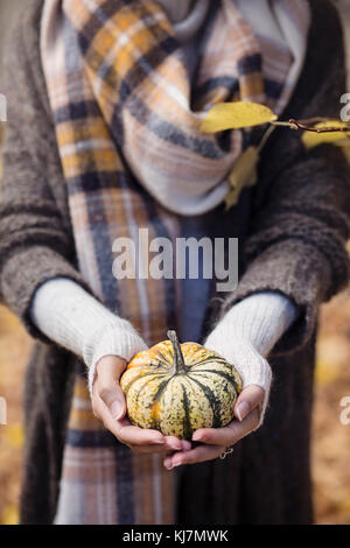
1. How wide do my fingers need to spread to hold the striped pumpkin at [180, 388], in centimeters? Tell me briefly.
About 10.2 centimetres.
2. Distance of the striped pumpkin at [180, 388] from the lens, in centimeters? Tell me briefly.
Looks like 76.9 centimetres.
